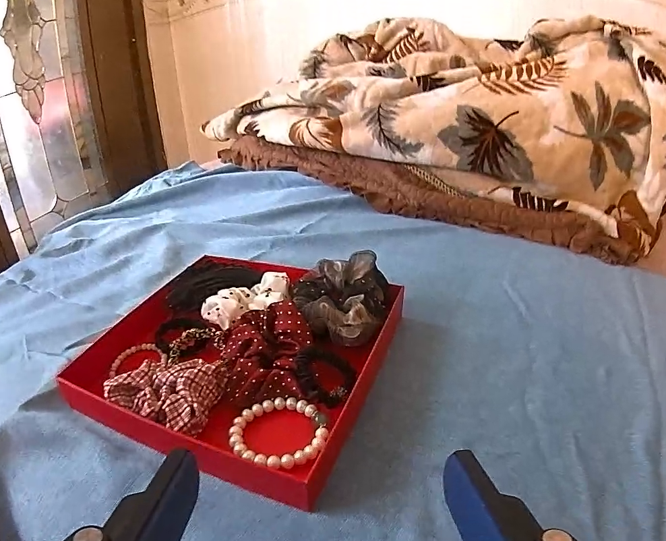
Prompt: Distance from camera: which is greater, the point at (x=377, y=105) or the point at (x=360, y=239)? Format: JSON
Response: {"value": "point at (x=377, y=105)"}

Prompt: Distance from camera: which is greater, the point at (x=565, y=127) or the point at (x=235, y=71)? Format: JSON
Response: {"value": "point at (x=235, y=71)"}

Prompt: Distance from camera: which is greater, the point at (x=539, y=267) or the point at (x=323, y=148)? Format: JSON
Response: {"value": "point at (x=323, y=148)"}

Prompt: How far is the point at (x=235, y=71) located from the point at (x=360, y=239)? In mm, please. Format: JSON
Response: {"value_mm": 849}

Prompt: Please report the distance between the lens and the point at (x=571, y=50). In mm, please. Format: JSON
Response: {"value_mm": 557}

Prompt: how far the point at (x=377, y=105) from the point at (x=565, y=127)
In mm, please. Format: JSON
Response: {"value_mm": 305}

